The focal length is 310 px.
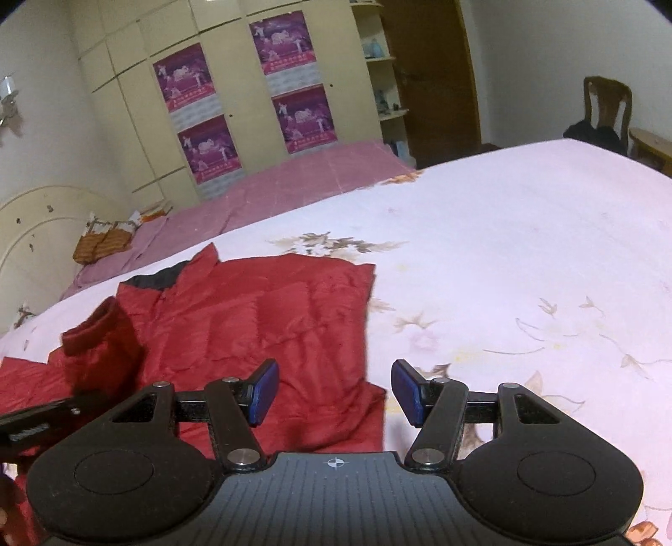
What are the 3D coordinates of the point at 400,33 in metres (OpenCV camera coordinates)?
(0.538, -2.237, 2.024)

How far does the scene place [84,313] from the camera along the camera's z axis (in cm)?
43.6

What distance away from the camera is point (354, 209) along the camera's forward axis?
1.515 feet

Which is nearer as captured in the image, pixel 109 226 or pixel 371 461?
pixel 371 461

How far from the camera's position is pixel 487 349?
219 mm

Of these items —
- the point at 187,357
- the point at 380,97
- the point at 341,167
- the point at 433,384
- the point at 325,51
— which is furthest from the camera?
the point at 380,97

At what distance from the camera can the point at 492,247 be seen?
1.023 ft

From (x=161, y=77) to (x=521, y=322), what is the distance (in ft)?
8.24

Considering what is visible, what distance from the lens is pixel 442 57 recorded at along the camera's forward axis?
219.8cm

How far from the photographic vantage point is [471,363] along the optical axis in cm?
21.4

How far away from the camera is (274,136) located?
206.3cm

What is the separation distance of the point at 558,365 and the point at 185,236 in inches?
59.72

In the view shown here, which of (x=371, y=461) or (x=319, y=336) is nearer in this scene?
(x=371, y=461)

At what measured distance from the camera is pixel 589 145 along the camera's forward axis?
49.6cm

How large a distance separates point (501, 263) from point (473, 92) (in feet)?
10.18

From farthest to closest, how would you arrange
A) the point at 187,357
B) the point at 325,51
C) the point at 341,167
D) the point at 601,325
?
the point at 325,51, the point at 341,167, the point at 187,357, the point at 601,325

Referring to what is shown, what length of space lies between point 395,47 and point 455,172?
8.247ft

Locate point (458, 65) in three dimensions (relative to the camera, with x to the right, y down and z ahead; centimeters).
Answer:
(113.9, -213.2, 225.2)

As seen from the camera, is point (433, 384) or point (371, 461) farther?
point (433, 384)

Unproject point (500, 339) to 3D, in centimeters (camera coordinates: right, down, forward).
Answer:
(12.7, 3.8, 22.2)

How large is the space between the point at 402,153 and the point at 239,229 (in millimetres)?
2528

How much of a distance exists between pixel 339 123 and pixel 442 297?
219.0cm

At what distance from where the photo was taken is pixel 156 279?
42.4cm
